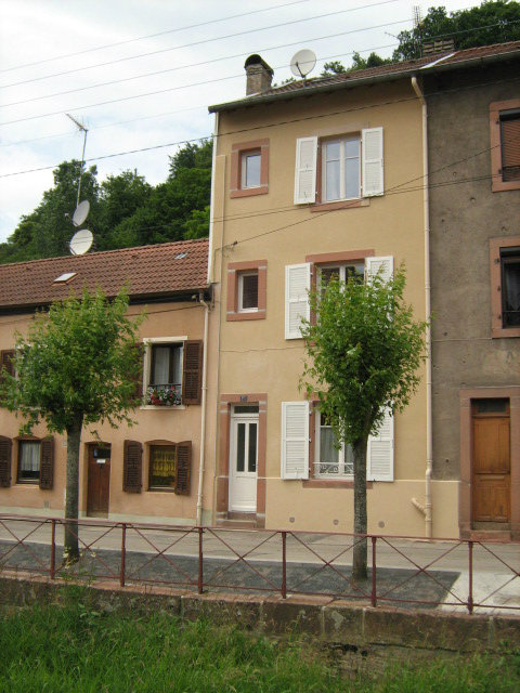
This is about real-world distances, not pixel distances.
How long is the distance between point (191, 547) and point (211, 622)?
415 cm

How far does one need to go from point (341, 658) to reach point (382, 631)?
552mm

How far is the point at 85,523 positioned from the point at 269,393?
661 cm

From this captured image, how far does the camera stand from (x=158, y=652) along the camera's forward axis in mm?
8352

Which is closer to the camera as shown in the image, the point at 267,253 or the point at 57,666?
the point at 57,666

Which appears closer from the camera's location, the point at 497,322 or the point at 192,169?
the point at 497,322

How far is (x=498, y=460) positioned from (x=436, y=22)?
2235cm

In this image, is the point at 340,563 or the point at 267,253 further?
the point at 267,253

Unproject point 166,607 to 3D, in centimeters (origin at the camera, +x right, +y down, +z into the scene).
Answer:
(-112, 311, 925)

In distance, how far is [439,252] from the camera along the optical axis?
14.9 metres

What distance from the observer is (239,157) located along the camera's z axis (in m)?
17.3

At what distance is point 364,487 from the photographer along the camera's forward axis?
9.98 metres

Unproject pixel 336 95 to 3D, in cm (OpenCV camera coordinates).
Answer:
(161, -528, 1634)

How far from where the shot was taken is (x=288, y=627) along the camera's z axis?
8.56 meters

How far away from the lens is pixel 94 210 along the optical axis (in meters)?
39.5

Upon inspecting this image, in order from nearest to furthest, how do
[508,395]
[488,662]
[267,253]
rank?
[488,662], [508,395], [267,253]

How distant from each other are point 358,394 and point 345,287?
158cm

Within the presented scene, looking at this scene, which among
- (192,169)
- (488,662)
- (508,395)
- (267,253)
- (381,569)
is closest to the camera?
(488,662)

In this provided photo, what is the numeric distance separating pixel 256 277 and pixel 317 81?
190 inches

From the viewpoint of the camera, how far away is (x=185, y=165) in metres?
42.3

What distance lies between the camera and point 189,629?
877 centimetres

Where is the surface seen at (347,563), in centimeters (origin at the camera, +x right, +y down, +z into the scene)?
(127, 316, 1130)

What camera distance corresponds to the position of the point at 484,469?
1416 cm
